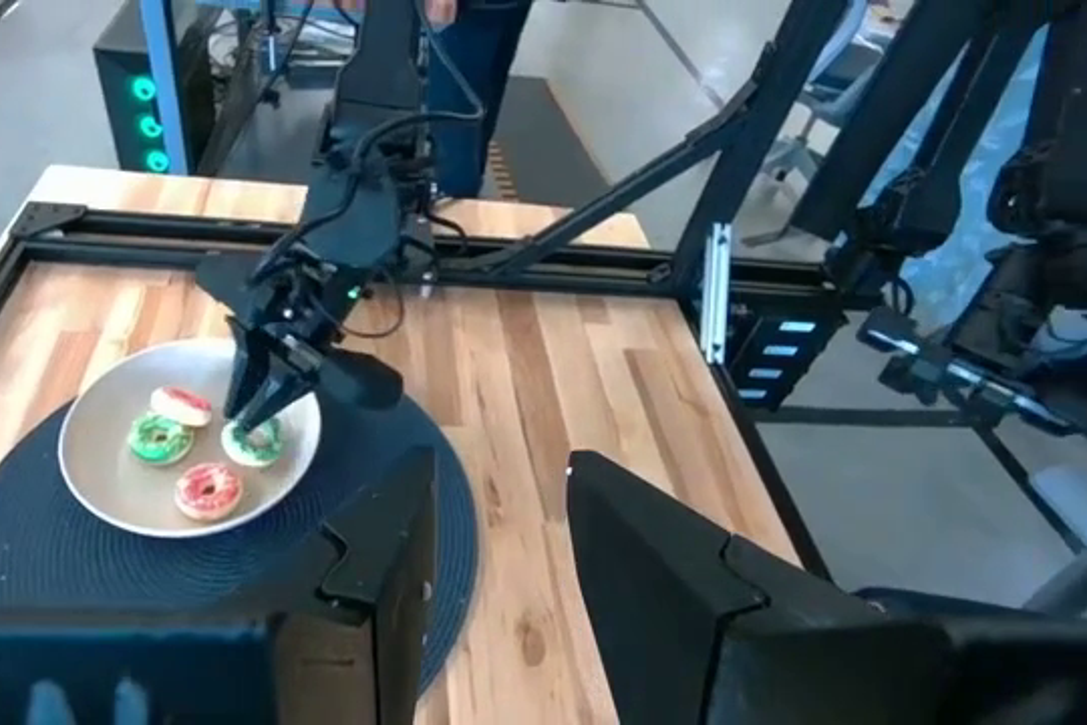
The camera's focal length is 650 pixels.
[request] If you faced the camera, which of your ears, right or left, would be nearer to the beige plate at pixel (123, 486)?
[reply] right
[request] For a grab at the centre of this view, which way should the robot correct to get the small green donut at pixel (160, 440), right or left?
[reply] left
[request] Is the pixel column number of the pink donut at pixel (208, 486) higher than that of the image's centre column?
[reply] no
